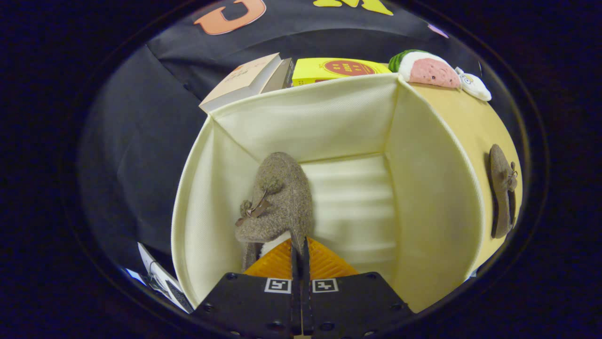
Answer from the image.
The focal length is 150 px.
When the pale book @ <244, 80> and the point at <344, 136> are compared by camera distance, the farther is the pale book @ <244, 80>.
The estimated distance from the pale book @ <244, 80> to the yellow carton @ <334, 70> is 21.2 cm.
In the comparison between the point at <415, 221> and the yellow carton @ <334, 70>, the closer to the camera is the point at <415, 221>.
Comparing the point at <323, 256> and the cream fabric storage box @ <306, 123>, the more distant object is the cream fabric storage box @ <306, 123>.
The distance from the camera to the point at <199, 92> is 55.4 cm.
